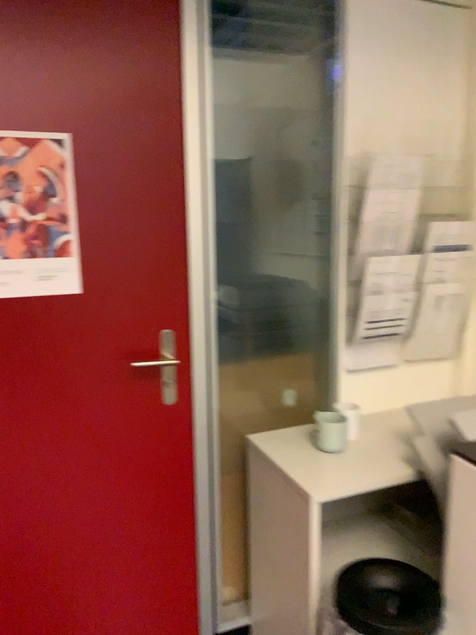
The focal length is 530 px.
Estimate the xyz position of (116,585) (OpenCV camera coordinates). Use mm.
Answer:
(-373, 851, 1642)

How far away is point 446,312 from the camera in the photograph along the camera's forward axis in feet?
6.32

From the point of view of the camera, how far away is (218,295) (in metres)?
1.79

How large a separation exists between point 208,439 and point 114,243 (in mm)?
694

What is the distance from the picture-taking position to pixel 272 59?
2.06 meters

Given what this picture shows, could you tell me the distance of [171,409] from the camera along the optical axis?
1.63 meters

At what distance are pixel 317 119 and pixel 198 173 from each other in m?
0.50

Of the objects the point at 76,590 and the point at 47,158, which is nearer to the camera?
the point at 47,158

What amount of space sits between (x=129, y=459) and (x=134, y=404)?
170 millimetres

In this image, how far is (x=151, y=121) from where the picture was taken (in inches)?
58.4

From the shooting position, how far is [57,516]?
5.05 feet

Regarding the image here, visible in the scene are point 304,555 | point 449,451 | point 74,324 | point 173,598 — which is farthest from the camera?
point 173,598

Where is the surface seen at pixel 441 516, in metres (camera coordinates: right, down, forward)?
(0.46, 0.47, 1.20)

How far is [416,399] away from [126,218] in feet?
4.09

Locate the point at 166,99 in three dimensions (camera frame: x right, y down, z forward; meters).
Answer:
(-0.20, -0.59, 1.49)

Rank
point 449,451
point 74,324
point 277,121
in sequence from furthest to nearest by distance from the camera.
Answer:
point 277,121 > point 74,324 > point 449,451

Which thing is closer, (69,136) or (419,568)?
(69,136)

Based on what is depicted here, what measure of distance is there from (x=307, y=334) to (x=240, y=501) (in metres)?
0.65

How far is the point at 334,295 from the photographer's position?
180 centimetres

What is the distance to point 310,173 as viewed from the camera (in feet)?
5.94

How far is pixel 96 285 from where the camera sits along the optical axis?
4.90 ft

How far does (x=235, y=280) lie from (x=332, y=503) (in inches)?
33.2

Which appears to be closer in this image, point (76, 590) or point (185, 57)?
point (185, 57)
